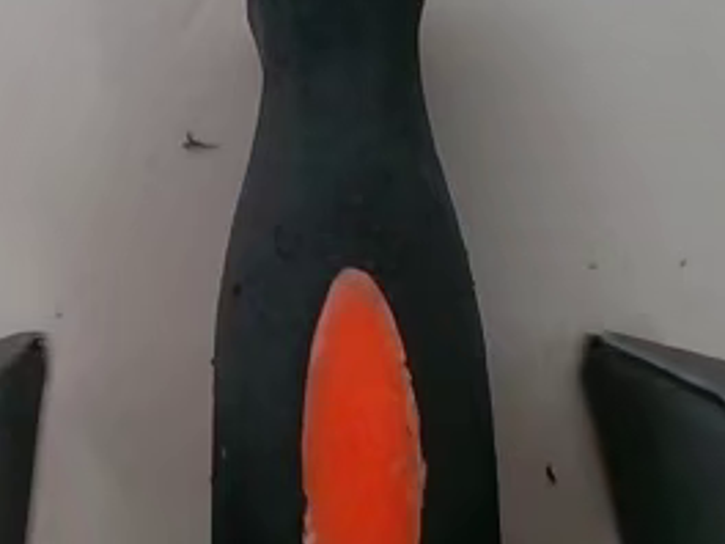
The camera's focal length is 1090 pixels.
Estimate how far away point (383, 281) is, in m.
0.084
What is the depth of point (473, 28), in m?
0.107
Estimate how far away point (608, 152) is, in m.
0.104
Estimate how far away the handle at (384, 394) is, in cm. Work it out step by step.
True size ≈ 2.1 cm
Endpoints: (218, 394), (487, 394)
Size in the image = 487 - 218 = 269 px
Distance from the camera = focal length × true size / size in the image = 1090 × 2.1 / 269 = 8.5 cm
